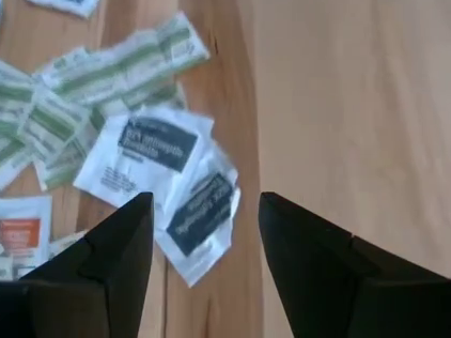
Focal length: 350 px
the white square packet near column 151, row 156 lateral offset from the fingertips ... Left: 24 millimeters
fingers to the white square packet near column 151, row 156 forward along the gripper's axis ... 61 millimeters
